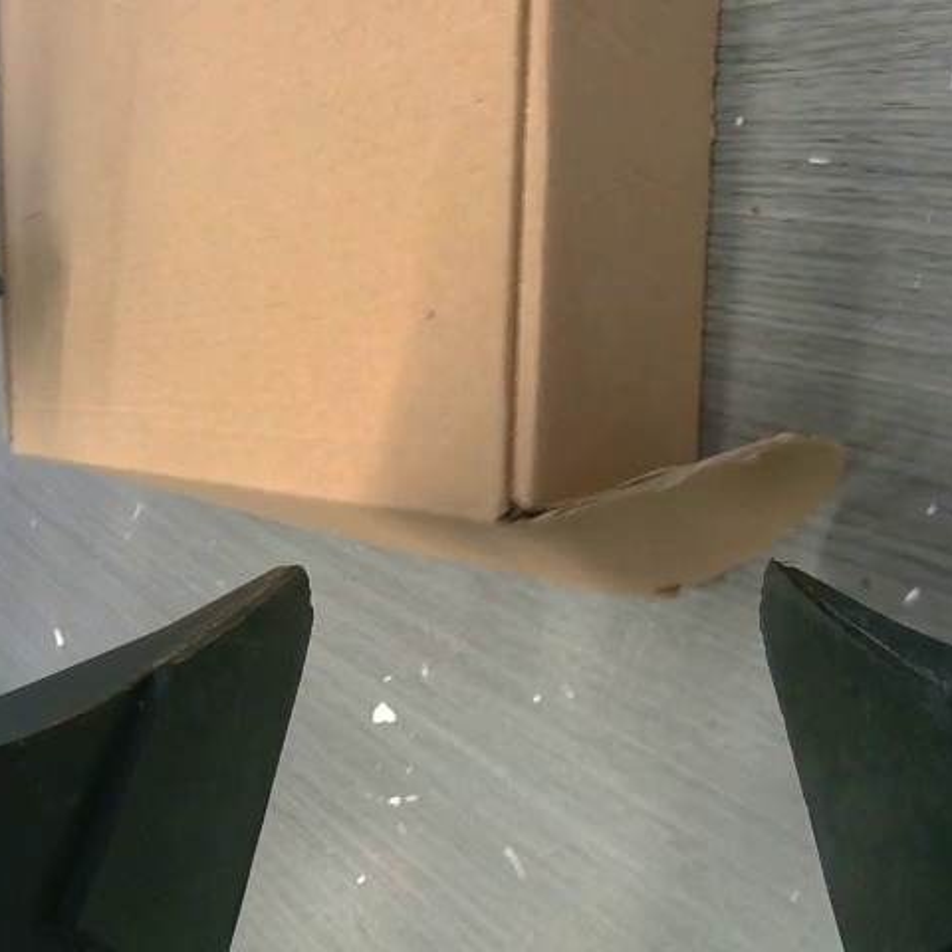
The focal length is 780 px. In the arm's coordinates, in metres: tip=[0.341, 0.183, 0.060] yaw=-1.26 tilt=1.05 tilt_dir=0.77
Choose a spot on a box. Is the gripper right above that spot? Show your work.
Box: at (274, 260)
Where the gripper would land: (657, 562)
Error right in the picture ≈ -0.056 m
Error up in the picture ≈ 0.067 m
Picture right, in the arm's axes = (cos(yaw), sin(yaw)) = (cos(-1.26), sin(-1.26)) = (0.306, -0.952)
Picture up, in the arm's axes = (-sin(yaw), cos(yaw)) = (0.952, 0.306)
Move = error right * picture right + error up * picture up = -0.056 * (0.306, -0.952) + 0.067 * (0.952, 0.306) = (0.047, 0.074) m
Target = tip + move = (0.341, 0.183) + (0.047, 0.074) = (0.388, 0.257) m
Distance to move = sqrt(0.047^2 + 0.074^2) = 0.088 m
Lined up (within 0.02 m)? 0.088 >= 0.02, so no
